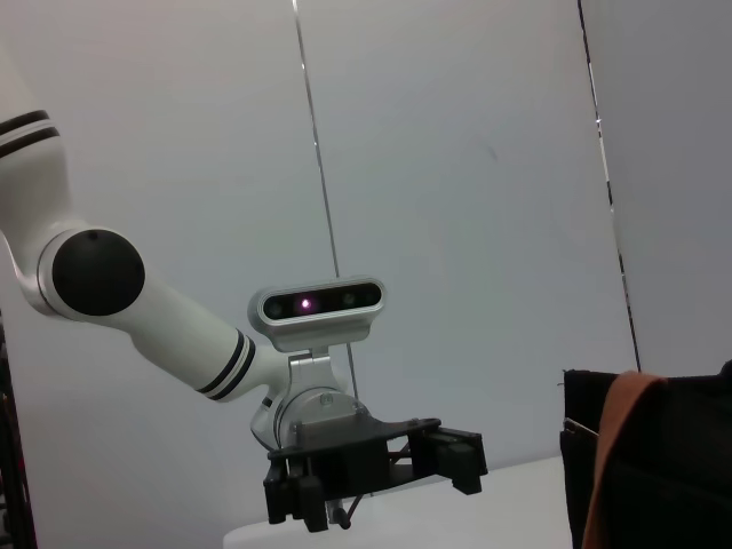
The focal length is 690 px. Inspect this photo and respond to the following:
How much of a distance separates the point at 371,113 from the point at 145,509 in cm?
56.6

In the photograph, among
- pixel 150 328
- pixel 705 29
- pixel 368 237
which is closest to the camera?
pixel 150 328

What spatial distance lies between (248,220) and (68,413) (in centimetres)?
31.2

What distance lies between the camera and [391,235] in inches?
35.81

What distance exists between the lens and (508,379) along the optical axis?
0.95 m

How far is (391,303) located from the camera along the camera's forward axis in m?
0.91

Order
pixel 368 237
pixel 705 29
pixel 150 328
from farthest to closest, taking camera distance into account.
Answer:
pixel 368 237 > pixel 705 29 > pixel 150 328

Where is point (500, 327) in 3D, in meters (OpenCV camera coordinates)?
(0.173, 0.070, 0.943)

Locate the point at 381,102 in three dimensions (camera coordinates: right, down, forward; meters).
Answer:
(0.011, -0.228, 0.909)

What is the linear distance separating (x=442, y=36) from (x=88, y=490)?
2.369 ft

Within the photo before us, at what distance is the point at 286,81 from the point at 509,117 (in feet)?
0.99

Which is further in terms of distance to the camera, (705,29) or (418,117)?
(418,117)

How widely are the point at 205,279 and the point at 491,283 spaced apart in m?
0.38

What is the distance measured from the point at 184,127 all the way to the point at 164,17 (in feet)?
0.44

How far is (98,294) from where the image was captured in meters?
0.47

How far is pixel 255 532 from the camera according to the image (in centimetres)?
84.0

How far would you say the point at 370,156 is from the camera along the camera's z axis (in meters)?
0.91

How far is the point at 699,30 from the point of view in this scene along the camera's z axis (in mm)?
777

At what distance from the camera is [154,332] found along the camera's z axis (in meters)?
0.50

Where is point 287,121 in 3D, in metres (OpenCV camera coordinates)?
(-0.109, -0.196, 0.882)

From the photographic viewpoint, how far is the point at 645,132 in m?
0.89

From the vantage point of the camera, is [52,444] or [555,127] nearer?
[52,444]
